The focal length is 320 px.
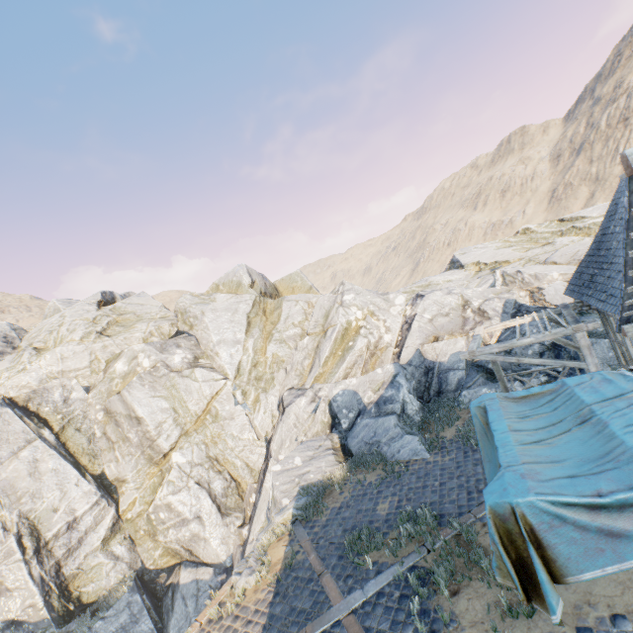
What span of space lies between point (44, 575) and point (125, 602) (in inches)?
177

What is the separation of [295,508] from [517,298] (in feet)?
51.2

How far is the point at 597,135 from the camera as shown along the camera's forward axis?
60.4 meters

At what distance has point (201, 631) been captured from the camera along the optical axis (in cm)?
770

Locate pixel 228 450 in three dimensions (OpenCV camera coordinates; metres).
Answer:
(-5.40, 8.26, 19.52)

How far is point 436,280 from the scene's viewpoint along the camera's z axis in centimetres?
2684

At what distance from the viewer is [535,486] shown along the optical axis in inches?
151

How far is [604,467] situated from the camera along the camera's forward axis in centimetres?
377

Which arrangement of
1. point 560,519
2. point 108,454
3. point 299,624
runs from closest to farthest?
point 560,519
point 299,624
point 108,454

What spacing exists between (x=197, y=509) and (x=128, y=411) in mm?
7688

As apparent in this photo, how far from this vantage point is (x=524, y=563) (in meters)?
3.92

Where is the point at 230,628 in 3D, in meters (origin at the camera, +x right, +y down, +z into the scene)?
(-2.01, 7.34, 7.45)

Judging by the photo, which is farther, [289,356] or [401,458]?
[289,356]

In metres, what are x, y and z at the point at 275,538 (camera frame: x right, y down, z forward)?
(-1.28, 6.90, 9.84)

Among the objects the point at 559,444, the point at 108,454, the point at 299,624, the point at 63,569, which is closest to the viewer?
the point at 559,444

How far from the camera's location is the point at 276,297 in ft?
96.9

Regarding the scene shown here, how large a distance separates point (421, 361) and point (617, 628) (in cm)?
1265

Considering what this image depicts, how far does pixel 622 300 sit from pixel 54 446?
26845 mm

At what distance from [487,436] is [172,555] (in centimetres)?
2022

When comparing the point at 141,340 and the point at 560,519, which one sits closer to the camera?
the point at 560,519

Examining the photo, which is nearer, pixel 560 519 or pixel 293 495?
pixel 560 519

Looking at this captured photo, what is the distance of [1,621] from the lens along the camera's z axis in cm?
1516

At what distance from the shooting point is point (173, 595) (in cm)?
1666
